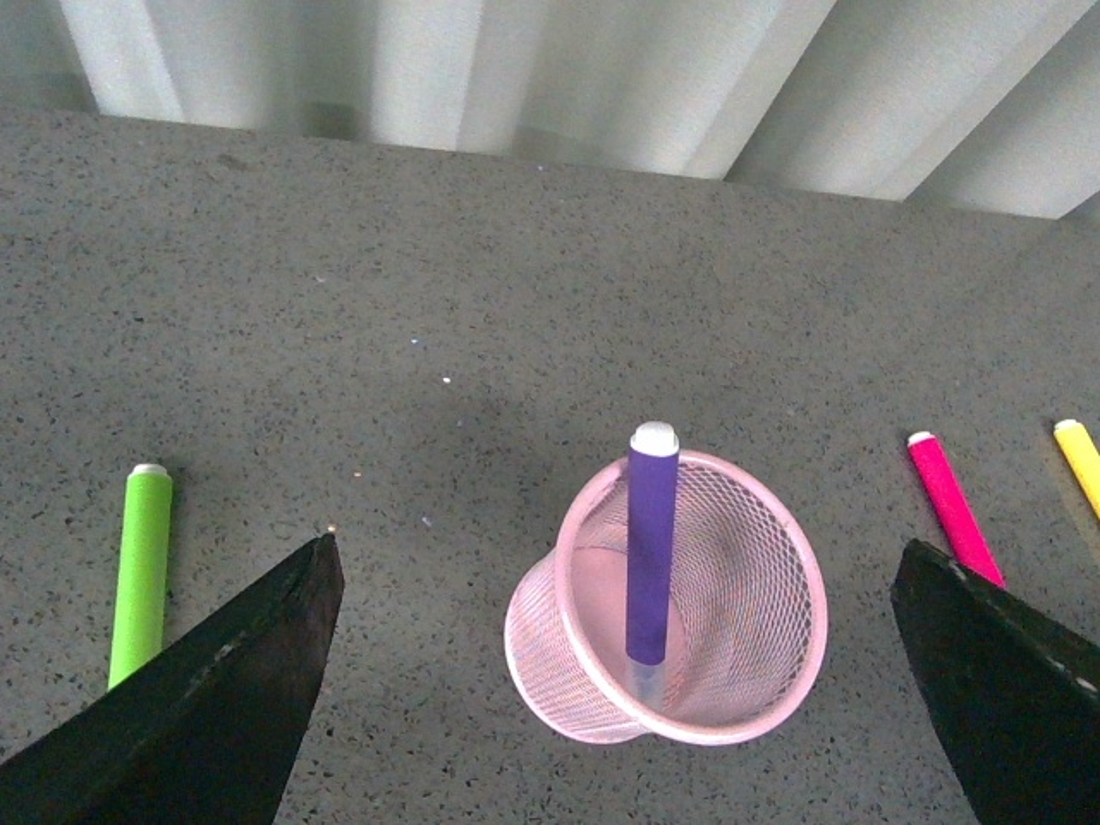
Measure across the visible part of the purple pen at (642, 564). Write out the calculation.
Actual size ≈ 1.4 cm
Opposite edges: (627, 563), (671, 566)
Size in pixels = √((671 − 627)² + (566 − 563)²) = 44 px
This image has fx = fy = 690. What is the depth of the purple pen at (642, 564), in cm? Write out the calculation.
Depth = focal length × actual size / size in pixels = 690 × 1.4 / 44 = 22.0 cm
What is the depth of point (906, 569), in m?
0.097
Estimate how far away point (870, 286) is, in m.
0.460
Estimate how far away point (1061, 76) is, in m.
0.456
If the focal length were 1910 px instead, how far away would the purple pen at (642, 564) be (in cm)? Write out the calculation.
Depth = focal length × actual size / size in pixels = 1910 × 1.4 / 44 = 60.8 cm
